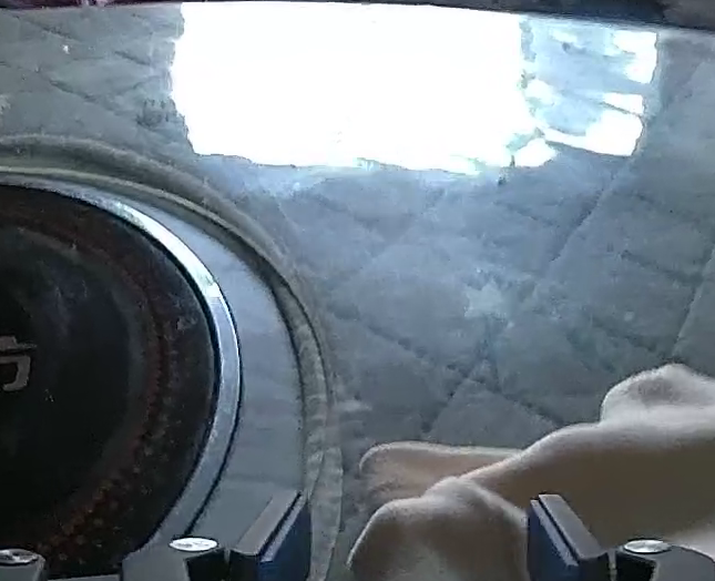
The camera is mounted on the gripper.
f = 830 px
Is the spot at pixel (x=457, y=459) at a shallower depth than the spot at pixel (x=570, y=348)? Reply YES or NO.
YES
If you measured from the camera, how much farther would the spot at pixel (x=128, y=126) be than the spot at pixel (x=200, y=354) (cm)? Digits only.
10.2
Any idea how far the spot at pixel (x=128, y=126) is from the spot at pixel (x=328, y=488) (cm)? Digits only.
20.5
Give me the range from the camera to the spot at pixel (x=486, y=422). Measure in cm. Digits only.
22.2
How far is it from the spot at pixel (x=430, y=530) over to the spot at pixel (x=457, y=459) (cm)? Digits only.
3.8
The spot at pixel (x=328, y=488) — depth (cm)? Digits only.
20.0
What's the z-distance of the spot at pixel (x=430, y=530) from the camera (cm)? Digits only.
16.1
